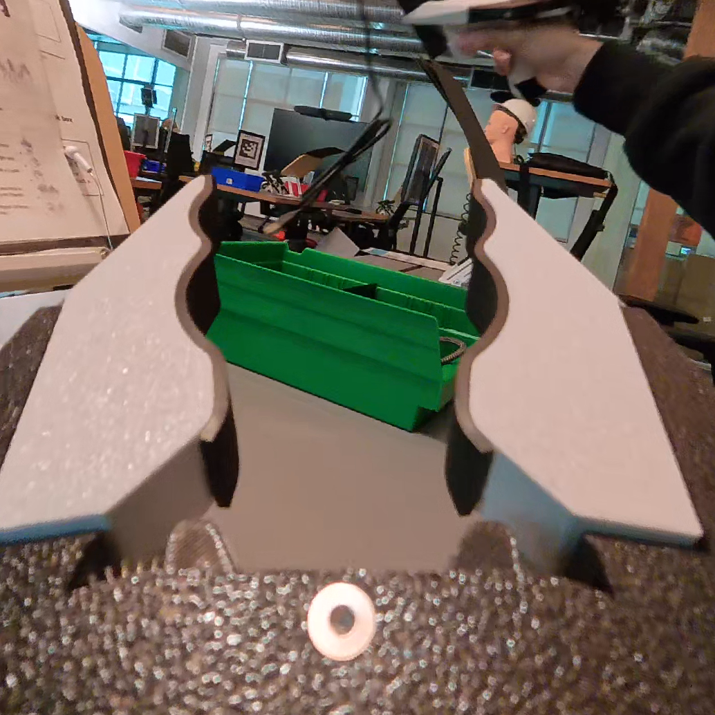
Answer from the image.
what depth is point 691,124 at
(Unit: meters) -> I'd say 0.421 meters.
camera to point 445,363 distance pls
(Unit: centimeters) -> Depth: 50.9 centimeters.
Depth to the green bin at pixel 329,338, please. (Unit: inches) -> Estimated at 19.4 inches.
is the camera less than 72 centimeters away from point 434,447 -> Yes.
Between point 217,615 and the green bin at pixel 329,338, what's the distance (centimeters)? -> I get 43.9 centimeters.
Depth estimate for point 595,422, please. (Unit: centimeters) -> Roughly 7.7 centimeters from the viewpoint.
